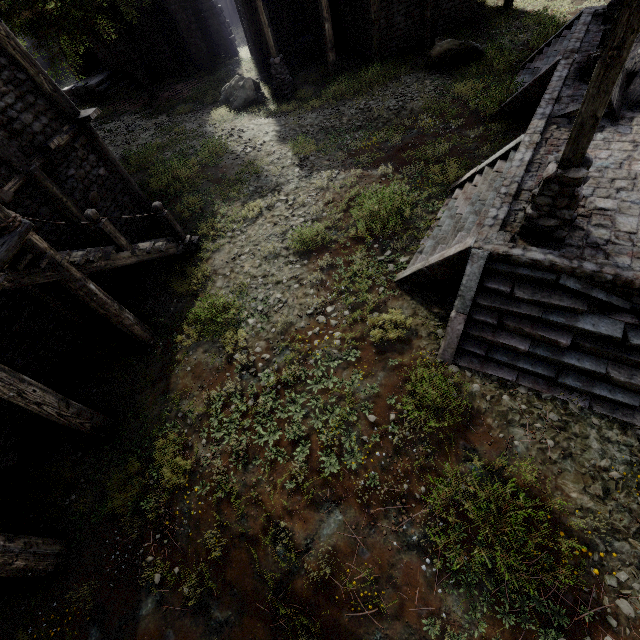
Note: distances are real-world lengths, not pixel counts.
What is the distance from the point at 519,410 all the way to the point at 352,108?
14039 mm

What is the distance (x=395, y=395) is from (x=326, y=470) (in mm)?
1921

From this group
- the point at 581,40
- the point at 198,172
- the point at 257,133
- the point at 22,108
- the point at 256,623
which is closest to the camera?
the point at 256,623

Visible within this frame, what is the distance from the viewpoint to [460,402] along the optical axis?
231 inches

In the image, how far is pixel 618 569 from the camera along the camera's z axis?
4.27 m

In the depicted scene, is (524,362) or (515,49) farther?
(515,49)

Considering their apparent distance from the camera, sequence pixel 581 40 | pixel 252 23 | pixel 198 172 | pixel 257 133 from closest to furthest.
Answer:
pixel 581 40, pixel 198 172, pixel 257 133, pixel 252 23

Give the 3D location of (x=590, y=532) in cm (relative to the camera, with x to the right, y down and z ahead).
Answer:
(380, 299, 450)

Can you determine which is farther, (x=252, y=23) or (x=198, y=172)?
(x=252, y=23)

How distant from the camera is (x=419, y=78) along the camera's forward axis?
46.9 ft

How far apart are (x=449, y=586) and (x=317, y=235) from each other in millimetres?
8320

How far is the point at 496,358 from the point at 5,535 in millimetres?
9131

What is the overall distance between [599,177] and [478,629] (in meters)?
8.02

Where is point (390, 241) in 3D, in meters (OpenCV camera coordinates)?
(1.94, -2.16, 8.81)

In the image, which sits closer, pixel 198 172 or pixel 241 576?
pixel 241 576

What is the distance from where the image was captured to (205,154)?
13.0 meters

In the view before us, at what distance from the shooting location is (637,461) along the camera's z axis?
4883mm

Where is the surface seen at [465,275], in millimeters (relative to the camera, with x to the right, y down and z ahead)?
(2744, -839, 6035)

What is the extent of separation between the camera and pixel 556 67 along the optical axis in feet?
30.6

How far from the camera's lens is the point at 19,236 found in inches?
227

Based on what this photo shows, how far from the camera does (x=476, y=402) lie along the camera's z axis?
5.90m

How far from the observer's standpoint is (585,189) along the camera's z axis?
6.24 metres

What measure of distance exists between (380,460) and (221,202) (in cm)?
1047
